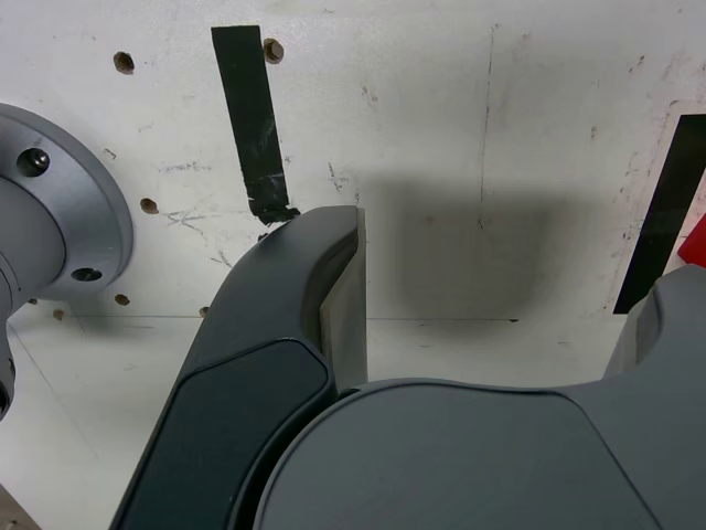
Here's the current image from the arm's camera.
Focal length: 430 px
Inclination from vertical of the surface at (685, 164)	90°
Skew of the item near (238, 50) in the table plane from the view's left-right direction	83°
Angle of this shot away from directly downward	34°
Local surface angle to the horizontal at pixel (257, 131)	0°
